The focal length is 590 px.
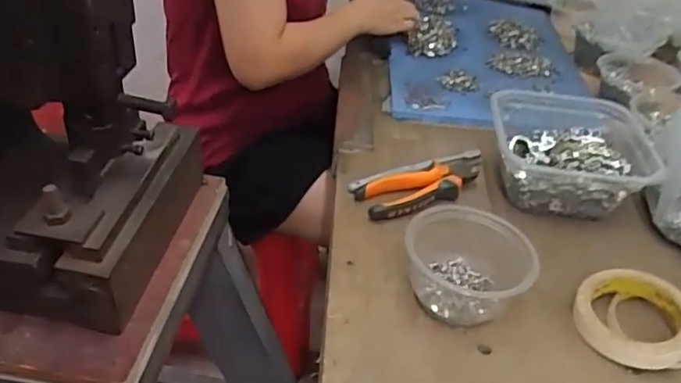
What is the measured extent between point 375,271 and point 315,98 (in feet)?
1.800

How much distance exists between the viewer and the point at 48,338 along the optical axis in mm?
526

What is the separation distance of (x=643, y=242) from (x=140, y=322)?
523 mm

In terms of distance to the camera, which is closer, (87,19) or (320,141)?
(87,19)

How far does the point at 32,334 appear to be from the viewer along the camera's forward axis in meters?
0.527

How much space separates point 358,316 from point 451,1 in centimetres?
77.4

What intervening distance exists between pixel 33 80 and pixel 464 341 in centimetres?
41.2

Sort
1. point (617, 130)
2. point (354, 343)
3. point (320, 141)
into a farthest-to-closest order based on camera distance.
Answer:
point (320, 141), point (617, 130), point (354, 343)

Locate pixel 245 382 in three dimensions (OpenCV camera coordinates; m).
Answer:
(-0.164, 0.329, 1.011)

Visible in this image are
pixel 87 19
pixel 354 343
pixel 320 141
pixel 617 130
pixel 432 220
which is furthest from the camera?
pixel 320 141

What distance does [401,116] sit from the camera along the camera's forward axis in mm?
802

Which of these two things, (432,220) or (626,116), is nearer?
(432,220)

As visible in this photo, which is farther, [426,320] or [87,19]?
[426,320]

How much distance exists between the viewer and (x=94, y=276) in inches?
19.23

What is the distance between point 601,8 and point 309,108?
1.857 feet

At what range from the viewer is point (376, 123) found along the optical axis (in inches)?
29.54

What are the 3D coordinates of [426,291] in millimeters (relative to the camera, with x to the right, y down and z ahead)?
(78, 91, 531)

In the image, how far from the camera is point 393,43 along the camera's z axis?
922mm

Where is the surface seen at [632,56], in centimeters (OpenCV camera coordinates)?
(44.5, -20.5, 89.3)

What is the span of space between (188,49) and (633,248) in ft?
2.313

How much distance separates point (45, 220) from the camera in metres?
0.486

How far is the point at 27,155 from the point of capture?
51.6cm

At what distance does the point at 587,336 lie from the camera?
516 millimetres
